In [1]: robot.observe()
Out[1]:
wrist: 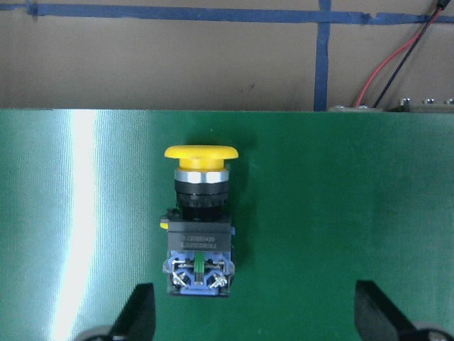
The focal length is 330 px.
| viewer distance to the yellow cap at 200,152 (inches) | 7 |
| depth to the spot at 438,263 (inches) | 8 |
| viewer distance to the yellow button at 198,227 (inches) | 7 |
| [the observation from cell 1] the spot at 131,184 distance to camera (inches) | 8 |
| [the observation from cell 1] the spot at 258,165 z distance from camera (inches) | 8 |
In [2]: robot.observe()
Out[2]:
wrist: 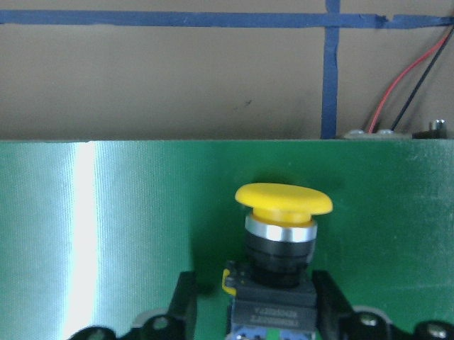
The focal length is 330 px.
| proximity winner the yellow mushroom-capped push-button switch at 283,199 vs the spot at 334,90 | yellow mushroom-capped push-button switch at 283,199 |
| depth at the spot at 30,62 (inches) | 9 |
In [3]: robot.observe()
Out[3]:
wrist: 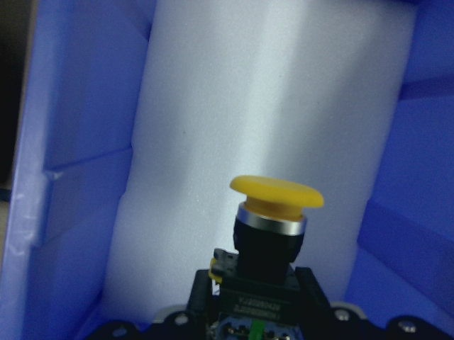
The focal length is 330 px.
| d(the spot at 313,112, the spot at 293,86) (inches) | 1 |
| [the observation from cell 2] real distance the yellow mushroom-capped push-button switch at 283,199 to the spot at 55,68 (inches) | 7 |
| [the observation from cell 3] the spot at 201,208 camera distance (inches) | 9 |
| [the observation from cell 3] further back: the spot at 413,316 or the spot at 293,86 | spot at 293,86 |
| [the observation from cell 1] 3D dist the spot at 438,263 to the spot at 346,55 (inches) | 7 |
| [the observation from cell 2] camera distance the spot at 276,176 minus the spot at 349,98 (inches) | -3 |
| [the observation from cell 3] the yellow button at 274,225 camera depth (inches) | 5 |
